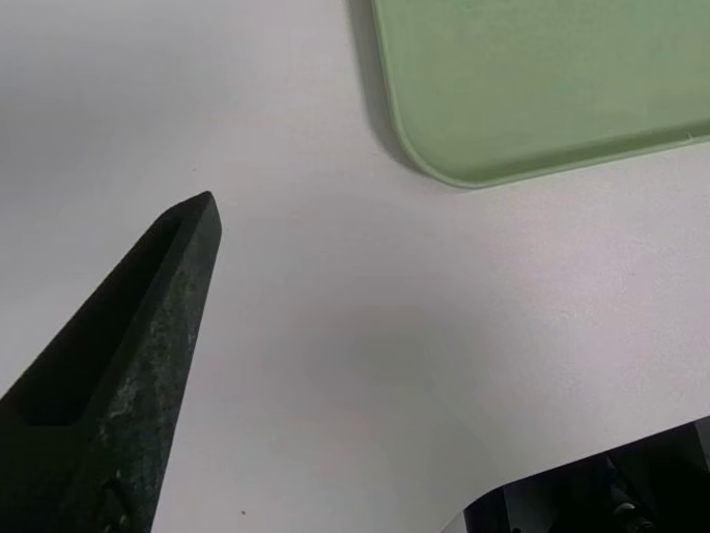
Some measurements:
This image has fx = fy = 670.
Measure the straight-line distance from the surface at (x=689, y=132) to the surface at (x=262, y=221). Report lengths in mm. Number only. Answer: 195
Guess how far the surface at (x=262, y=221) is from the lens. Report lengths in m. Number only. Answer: 0.266
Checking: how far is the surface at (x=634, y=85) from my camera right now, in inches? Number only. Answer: 11.1
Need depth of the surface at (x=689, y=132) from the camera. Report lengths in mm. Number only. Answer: 291
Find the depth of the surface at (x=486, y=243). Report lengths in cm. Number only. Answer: 28.6
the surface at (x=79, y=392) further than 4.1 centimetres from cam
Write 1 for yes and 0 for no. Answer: 1
